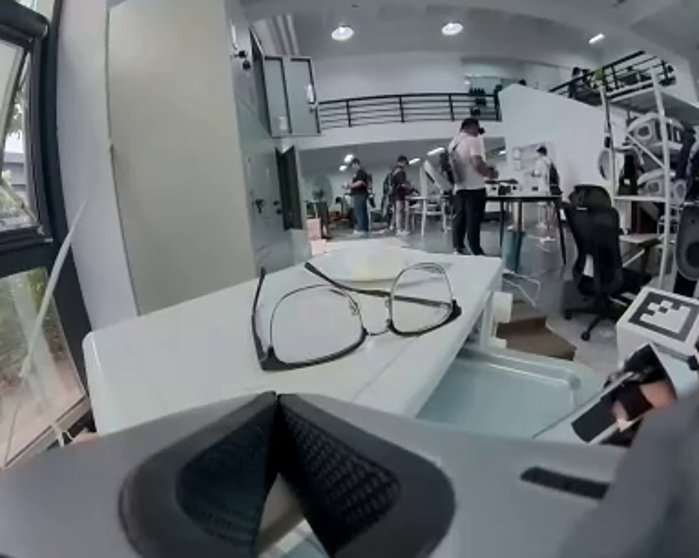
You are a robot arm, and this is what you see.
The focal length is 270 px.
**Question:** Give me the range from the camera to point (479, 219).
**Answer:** roughly 319.3 cm

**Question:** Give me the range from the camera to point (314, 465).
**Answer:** roughly 7.9 cm

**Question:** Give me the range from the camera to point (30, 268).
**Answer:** roughly 47.1 cm

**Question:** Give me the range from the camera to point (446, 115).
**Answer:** roughly 571.7 cm

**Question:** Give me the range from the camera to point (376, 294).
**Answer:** roughly 24.7 cm

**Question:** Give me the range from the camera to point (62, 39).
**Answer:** roughly 40.3 cm

